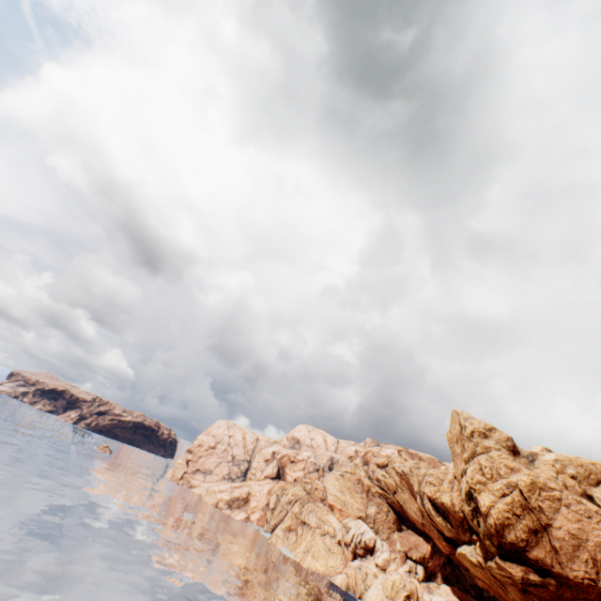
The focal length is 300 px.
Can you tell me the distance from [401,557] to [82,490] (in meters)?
75.5

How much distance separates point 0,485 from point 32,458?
25219 mm

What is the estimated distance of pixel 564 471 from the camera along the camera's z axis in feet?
184

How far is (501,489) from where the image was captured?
5059 centimetres

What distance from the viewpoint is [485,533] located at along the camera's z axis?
50125 mm

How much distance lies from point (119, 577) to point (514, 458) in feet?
226

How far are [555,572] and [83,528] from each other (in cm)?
7245

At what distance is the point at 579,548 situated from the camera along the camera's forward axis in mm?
42375

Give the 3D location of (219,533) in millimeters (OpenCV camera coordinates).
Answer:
(-20273, 58242, 75000)

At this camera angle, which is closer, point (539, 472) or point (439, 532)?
point (539, 472)

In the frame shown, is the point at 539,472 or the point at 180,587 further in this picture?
the point at 539,472

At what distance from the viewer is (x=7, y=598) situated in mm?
29266

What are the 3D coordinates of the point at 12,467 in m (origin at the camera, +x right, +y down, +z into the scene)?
(-59.68, 34.56, 62.31)

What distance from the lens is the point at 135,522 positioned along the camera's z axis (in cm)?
6041

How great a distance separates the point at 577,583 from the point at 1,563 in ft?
239

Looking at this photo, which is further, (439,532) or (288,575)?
(439,532)

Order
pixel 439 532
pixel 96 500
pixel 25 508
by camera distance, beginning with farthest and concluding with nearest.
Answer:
pixel 439 532, pixel 96 500, pixel 25 508

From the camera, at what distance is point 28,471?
63406 mm

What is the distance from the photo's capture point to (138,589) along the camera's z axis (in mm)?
39344

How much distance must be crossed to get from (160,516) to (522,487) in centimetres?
7441

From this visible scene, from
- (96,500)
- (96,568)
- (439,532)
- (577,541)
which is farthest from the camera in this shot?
(439,532)

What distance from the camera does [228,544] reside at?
70.3 meters

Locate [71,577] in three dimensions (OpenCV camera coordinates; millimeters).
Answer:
(-27489, 33359, 36125)
